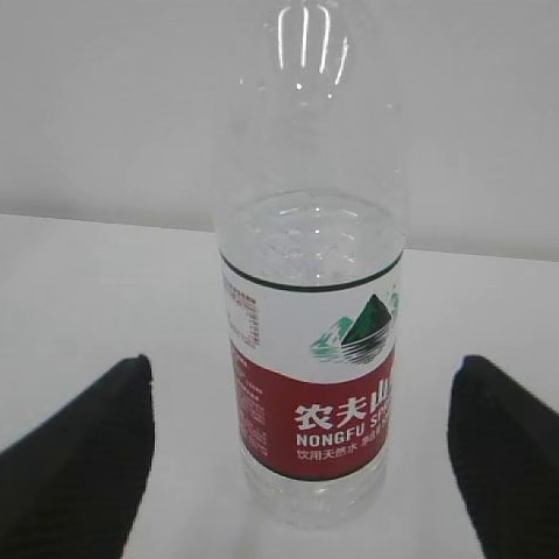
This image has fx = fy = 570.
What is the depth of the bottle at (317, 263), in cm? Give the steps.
Physical size ≈ 5.7 cm
Endpoints: (223, 263), (400, 263)
Size in the image = 400 - 223 = 177 px
Distance from the camera = focal length × physical size / size in the image = 570 × 5.7 / 177 = 18.4 cm
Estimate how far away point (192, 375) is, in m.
0.317
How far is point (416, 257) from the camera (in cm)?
41.0
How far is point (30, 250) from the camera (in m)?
0.430
